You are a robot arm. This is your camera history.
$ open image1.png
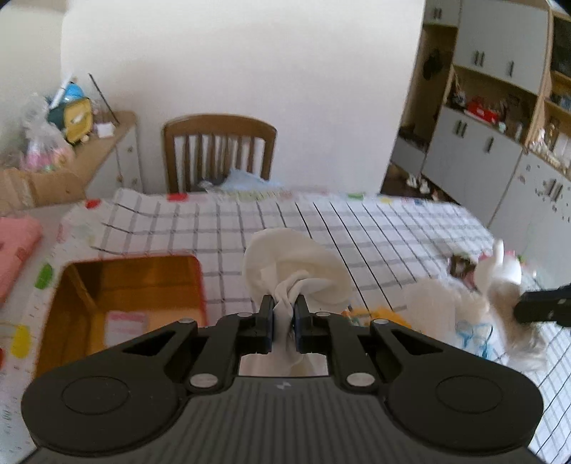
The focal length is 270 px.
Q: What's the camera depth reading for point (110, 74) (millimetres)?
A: 748 mm
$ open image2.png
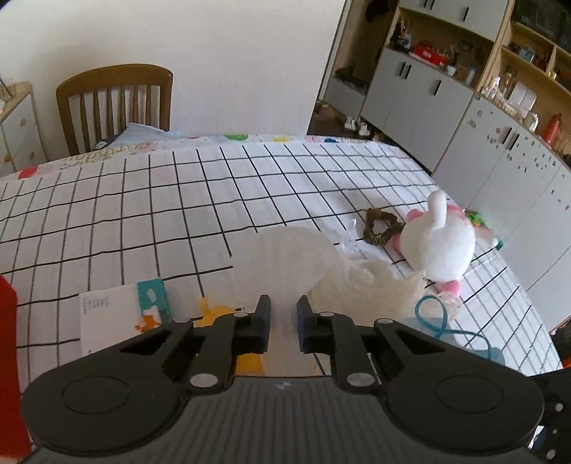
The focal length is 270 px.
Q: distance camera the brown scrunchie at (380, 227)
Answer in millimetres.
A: 348 mm
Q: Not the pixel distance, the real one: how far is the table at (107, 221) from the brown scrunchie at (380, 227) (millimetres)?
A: 348 mm
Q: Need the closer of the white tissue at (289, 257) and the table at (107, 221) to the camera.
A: the white tissue
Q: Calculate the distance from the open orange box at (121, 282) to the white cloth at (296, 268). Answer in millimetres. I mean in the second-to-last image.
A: 252 mm
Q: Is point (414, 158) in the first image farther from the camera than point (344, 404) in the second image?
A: yes
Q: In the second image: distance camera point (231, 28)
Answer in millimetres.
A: 784 mm
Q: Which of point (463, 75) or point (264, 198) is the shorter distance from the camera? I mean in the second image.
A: point (264, 198)
